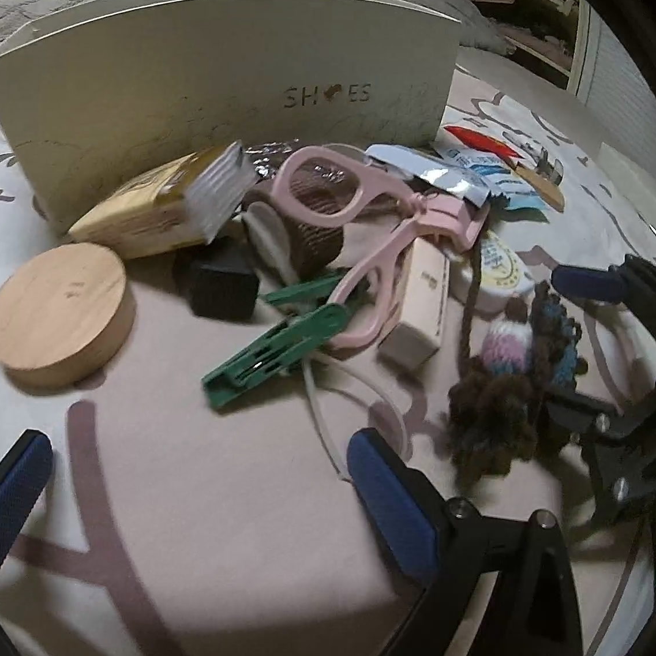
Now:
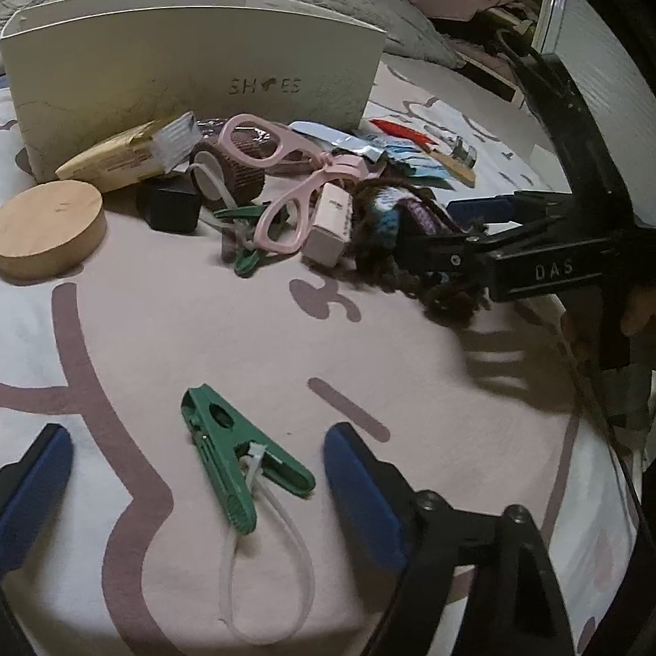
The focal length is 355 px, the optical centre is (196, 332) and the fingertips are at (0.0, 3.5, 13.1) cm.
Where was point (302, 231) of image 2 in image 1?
[382, 309]
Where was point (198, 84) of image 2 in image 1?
[243, 101]
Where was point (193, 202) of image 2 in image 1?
[246, 282]
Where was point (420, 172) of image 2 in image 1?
[515, 203]
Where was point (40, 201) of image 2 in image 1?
[50, 278]
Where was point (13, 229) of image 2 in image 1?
[16, 324]
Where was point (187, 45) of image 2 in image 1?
[223, 49]
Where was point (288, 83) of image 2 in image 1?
[356, 90]
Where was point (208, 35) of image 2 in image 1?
[249, 34]
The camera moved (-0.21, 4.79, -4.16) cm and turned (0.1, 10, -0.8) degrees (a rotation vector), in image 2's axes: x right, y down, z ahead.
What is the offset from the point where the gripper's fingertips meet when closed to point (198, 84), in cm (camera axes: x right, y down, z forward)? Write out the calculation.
In image 1: (243, 101)
Lens distortion: too large to triangulate
Estimated depth ≈ 20.1 cm
Right of the camera ≈ 0.2 cm
Down from the camera ≈ -17.1 cm
Offset = (right, down, depth) - fingertips = (0.2, -17.1, 20.1) - (0.0, 3.5, 13.1) = (0.2, -20.6, 7.0) cm
Between the fingers? no
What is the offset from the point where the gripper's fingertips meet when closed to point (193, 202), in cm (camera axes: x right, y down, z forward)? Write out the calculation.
In image 1: (246, 282)
Lens distortion: too large to triangulate
Estimated depth ≈ 16.9 cm
Right of the camera ≈ -0.1 cm
Down from the camera ≈ -6.5 cm
Offset = (right, down, depth) - fingertips = (-0.1, -6.5, 16.9) - (0.0, 3.5, 13.1) = (-0.1, -10.0, 3.8) cm
Between the fingers? no
